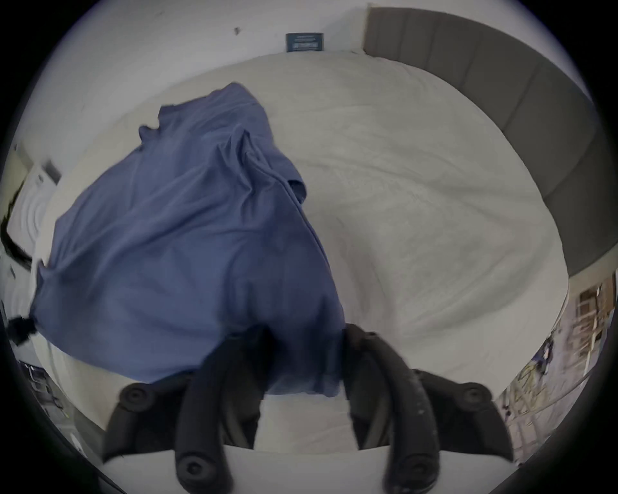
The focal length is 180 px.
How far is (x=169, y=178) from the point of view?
21.0 cm

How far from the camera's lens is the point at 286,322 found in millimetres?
148

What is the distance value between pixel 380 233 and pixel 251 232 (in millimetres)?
123

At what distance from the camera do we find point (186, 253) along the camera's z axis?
177 mm

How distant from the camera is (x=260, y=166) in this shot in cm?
19.5

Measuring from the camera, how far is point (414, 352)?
95 millimetres

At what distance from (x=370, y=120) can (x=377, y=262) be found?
7.16 inches

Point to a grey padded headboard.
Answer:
(501, 84)

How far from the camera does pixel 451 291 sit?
0.11m

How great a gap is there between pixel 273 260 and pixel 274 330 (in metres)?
0.06

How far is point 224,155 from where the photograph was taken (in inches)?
8.23

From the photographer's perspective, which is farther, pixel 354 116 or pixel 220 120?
pixel 220 120

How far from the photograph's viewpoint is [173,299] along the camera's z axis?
0.16 metres

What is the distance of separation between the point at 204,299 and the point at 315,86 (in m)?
0.35

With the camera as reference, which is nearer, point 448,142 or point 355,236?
point 355,236

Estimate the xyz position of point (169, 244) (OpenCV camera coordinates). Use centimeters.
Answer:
(-17.1, -0.4, 18.2)

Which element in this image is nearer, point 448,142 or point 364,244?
point 364,244

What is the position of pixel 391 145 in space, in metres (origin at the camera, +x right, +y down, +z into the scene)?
(0.088, -0.109, 0.163)
